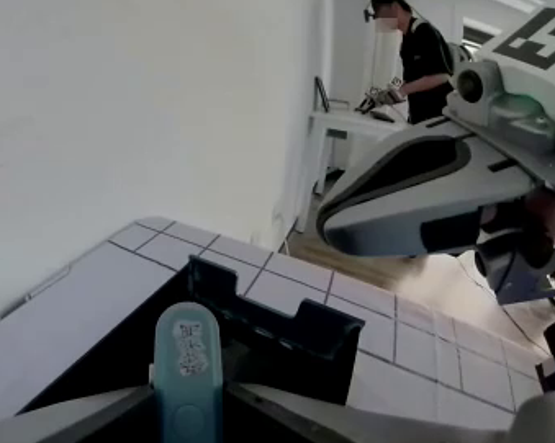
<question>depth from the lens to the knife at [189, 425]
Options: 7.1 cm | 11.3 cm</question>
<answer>7.1 cm</answer>
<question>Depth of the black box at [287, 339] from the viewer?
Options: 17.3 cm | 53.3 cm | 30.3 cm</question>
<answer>17.3 cm</answer>
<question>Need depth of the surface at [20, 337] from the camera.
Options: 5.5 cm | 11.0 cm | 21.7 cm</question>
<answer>11.0 cm</answer>
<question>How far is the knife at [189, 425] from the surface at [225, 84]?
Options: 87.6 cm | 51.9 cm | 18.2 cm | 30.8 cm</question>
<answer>51.9 cm</answer>
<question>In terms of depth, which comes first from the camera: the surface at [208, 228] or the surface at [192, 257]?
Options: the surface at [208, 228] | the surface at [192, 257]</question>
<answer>the surface at [192, 257]</answer>
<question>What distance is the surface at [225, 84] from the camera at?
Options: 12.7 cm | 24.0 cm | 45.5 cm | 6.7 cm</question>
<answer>45.5 cm</answer>
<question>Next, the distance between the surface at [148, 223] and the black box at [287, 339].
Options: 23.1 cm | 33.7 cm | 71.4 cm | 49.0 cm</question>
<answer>23.1 cm</answer>
